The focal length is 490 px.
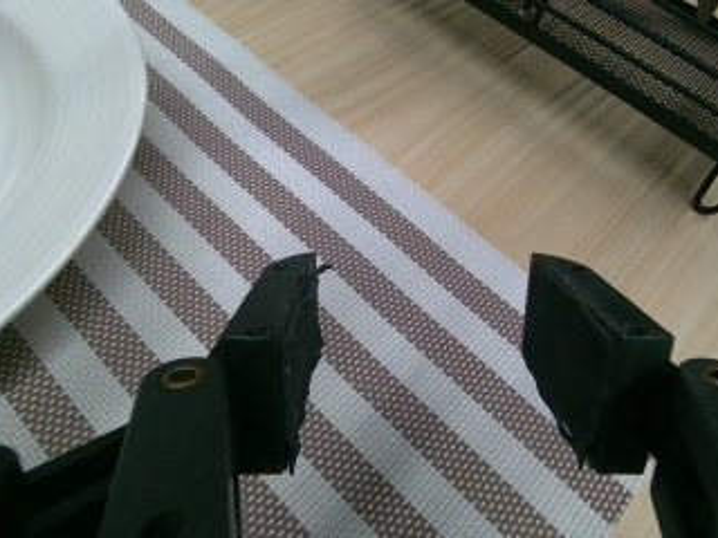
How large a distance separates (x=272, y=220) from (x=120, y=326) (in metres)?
0.057

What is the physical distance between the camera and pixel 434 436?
13.5 centimetres

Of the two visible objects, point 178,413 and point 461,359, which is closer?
point 178,413

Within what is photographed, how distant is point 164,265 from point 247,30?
0.124m

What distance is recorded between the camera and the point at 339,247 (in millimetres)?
164

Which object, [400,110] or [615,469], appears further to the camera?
[400,110]

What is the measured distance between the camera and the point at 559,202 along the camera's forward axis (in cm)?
18.4

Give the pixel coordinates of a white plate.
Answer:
(10, 144)

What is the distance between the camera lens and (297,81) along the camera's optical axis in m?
0.205

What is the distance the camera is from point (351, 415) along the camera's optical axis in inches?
5.36

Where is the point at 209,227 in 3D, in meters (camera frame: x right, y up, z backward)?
(-0.049, 0.014, -0.164)

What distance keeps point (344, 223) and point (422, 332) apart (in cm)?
4.8

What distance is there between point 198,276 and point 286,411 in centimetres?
9.0

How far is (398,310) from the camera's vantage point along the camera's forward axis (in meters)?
0.154

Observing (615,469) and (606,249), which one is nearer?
(615,469)

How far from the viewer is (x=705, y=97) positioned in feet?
0.573

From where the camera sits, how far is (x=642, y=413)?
71 mm

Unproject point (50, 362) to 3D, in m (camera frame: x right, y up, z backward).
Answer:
(-0.085, -0.026, -0.137)
